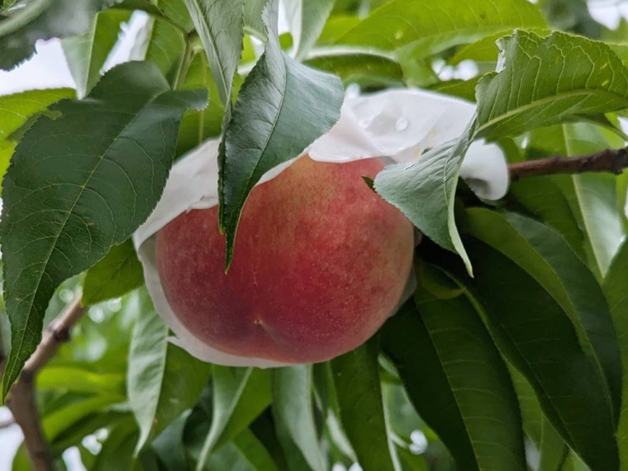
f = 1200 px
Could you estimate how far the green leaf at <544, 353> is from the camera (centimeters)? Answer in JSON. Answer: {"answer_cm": 39.0}
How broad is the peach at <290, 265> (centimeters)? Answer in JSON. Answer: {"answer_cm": 8.1}
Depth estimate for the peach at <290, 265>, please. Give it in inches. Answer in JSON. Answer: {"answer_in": 14.8}
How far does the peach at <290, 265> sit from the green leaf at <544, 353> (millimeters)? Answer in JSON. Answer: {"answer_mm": 88}
